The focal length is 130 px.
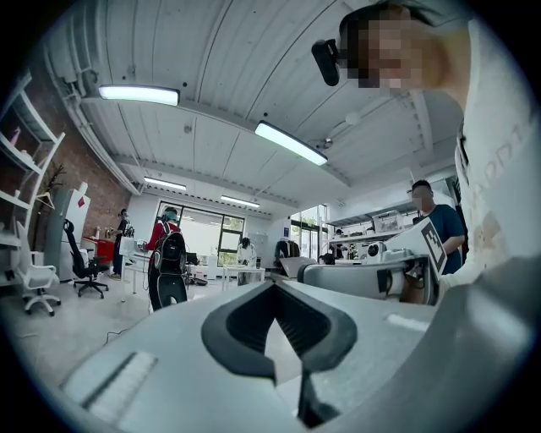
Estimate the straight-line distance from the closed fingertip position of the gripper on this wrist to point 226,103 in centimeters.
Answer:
210.1

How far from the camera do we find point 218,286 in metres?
3.375

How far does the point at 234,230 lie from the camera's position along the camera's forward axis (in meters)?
5.318

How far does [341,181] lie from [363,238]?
4.431ft

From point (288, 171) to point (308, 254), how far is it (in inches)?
208.72

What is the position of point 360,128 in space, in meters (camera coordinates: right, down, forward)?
(1.375, -1.363, 1.489)

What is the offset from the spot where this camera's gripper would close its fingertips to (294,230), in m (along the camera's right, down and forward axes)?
(1.213, 0.643, 6.471)

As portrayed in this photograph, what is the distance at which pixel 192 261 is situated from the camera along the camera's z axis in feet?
12.686

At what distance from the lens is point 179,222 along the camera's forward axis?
4.288 m

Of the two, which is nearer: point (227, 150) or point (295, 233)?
point (227, 150)

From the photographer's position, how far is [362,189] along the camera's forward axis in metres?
2.652

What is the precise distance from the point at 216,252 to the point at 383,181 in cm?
532.7

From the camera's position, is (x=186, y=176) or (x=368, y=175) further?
(x=186, y=176)

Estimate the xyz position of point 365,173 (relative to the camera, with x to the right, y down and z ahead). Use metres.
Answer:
(2.195, -1.014, 2.487)

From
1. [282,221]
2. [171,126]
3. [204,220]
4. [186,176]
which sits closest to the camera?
[171,126]

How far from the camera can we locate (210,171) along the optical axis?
2.878 metres

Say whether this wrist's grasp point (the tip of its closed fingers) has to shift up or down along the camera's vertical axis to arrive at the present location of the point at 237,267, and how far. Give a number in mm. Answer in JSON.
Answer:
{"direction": "down", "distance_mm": 1020}

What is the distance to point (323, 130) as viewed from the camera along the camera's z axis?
5.497 feet

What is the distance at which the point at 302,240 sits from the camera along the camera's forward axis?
6.686 metres

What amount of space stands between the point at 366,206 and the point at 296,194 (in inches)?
208.07

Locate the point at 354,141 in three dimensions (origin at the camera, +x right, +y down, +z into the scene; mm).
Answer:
(1418, -1290, 1754)

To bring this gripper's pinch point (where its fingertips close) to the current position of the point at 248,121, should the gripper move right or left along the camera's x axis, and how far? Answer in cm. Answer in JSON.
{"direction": "left", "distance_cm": 33.8}

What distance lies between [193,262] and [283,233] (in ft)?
13.452

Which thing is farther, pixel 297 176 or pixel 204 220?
pixel 204 220

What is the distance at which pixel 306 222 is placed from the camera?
6.992 metres

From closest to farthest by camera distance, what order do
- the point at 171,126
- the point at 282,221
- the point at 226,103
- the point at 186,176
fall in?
the point at 226,103, the point at 171,126, the point at 186,176, the point at 282,221

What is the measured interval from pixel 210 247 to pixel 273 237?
9.195ft
